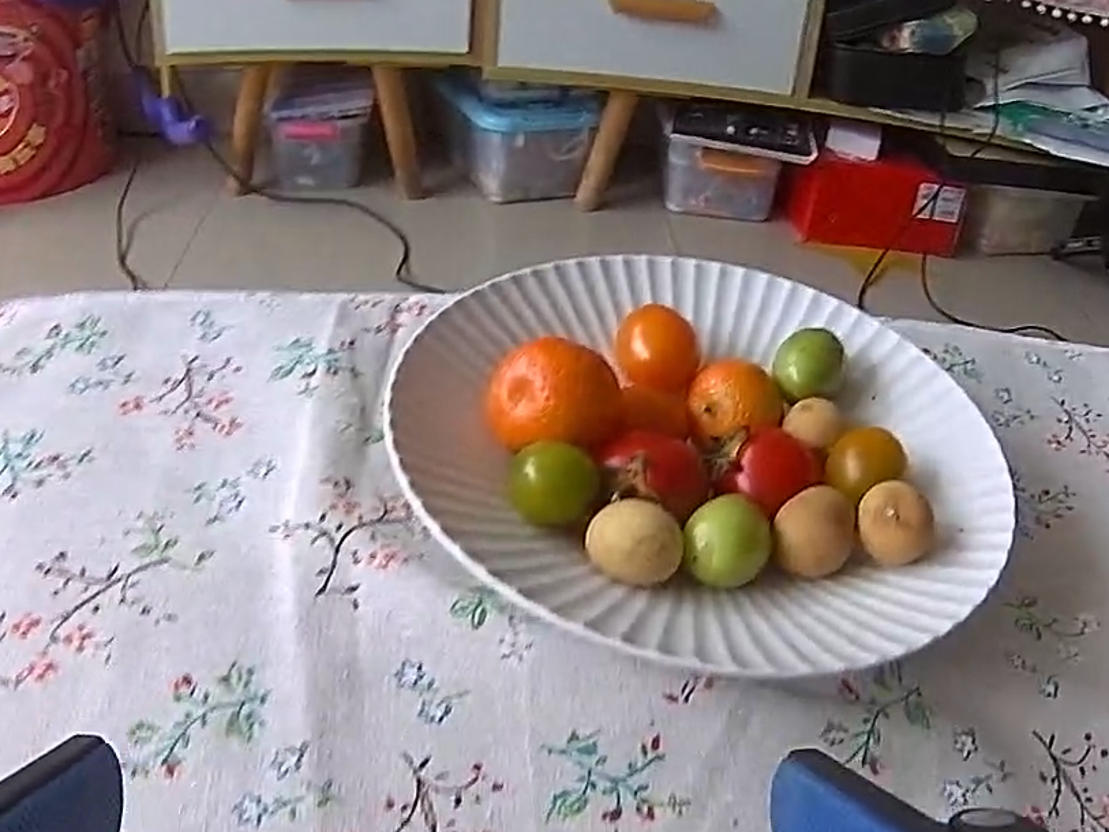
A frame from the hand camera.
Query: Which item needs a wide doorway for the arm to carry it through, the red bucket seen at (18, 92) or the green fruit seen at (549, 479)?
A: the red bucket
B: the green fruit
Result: A: the red bucket
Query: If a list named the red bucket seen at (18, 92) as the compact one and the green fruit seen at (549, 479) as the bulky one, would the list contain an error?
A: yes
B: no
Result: A: yes
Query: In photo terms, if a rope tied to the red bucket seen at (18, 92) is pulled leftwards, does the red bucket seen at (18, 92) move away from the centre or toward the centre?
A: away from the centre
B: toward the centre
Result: A: away from the centre
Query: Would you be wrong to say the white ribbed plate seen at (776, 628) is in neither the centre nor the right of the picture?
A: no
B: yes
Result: B: yes
